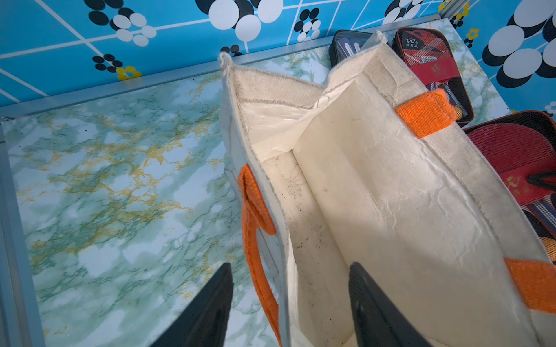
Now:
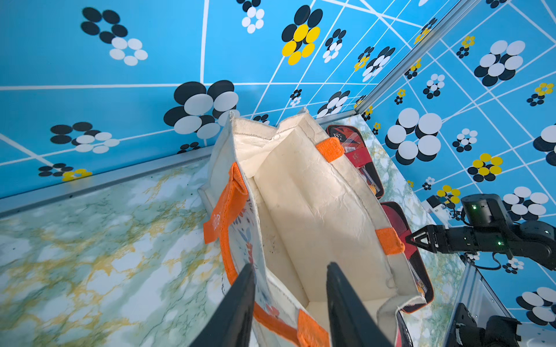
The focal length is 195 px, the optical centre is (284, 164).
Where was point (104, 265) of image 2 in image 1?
[156, 154]
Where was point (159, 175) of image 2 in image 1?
[200, 77]
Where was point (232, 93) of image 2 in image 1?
out of view
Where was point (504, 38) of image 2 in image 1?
out of view
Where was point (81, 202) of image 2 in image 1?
[133, 97]
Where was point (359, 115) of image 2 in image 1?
[445, 20]
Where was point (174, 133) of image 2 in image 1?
[210, 26]
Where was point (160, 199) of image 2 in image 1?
[202, 102]
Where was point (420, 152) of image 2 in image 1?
[544, 63]
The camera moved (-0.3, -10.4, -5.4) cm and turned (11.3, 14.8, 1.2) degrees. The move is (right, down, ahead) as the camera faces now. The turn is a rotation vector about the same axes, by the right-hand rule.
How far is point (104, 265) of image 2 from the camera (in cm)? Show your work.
Match in image 1: (156, 154)
Lens distortion: small, but non-square pixels can throw off triangulation
Depth ≈ 31.2 cm
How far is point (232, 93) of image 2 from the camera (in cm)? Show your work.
Match in image 1: out of view, so can't triangulate
Depth ≈ 39.6 cm
